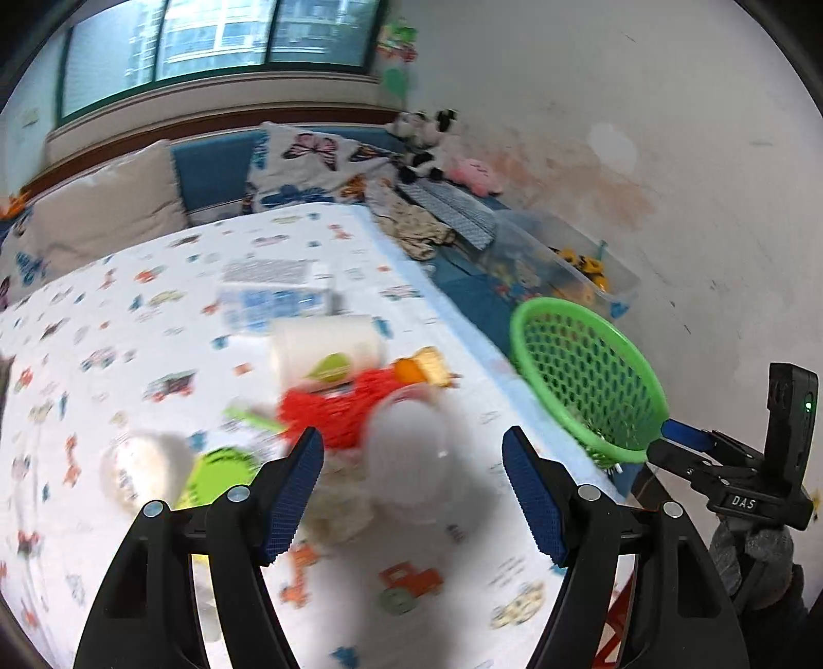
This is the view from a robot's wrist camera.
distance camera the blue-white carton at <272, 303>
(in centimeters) It's roughly 26.1 cm from the lens.
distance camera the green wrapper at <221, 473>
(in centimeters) It's roughly 15.3 cm from the lens.
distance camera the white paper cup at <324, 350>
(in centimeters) It's roughly 22.3 cm from the lens.
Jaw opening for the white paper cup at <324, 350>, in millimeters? Close to 55 mm.
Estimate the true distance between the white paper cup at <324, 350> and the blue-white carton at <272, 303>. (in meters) It's about 0.083 m.
